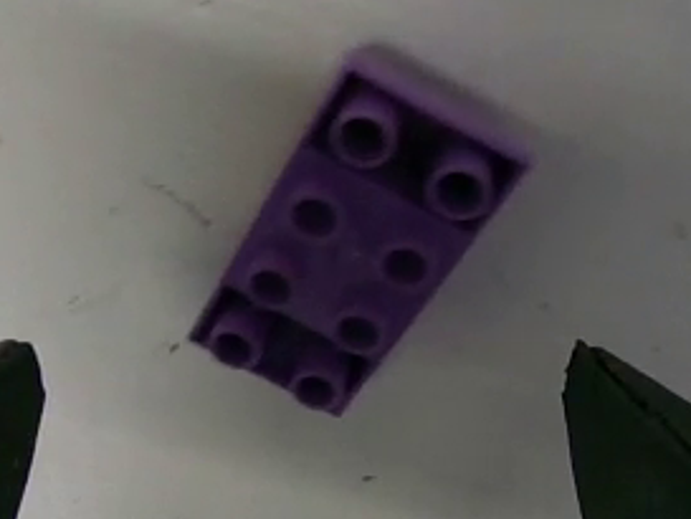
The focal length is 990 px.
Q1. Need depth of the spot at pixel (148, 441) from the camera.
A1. The spot at pixel (148, 441) sits about 8.7 inches away.

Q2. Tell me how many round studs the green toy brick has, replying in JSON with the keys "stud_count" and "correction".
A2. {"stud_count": 8, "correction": "The toy brick is purple, not green."}

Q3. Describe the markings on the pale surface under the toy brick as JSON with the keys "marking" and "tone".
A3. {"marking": "scattered small specks and scuff marks", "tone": "dark"}

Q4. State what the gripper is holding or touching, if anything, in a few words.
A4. Nothing; the gripper is open

